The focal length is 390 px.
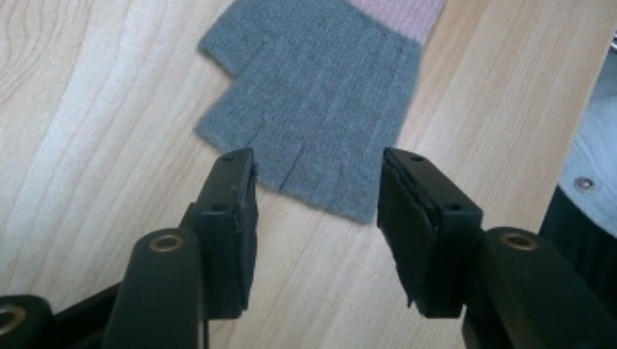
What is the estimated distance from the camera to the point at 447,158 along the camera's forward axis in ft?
0.69

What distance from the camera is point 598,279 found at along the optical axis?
0.729 ft

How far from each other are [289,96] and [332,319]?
0.359 ft

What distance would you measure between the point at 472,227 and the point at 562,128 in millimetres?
194

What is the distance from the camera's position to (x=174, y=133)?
0.18 metres

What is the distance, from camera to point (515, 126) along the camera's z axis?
0.22 metres

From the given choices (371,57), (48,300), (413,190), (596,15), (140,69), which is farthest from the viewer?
(596,15)

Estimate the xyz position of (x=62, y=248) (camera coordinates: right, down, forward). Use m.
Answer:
(-0.106, 0.032, 0.160)

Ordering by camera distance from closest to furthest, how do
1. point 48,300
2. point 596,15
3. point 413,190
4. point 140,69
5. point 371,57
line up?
point 413,190 → point 48,300 → point 140,69 → point 371,57 → point 596,15

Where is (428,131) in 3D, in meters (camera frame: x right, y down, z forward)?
(0.064, -0.023, 0.209)

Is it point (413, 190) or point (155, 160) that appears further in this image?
point (155, 160)

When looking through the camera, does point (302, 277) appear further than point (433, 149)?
No

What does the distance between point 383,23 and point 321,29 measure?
0.04 meters

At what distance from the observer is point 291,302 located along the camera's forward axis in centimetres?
17.8

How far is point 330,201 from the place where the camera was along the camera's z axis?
0.19 meters

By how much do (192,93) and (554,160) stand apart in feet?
0.66

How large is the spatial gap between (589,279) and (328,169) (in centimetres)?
16.5

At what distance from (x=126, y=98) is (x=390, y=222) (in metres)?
0.14

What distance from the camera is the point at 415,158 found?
0.342ft

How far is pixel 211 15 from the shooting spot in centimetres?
19.4

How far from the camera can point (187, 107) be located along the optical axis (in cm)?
18.3

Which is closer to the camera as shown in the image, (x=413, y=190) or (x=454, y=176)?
(x=413, y=190)

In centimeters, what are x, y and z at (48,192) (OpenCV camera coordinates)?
(-11.4, 0.8, 16.3)
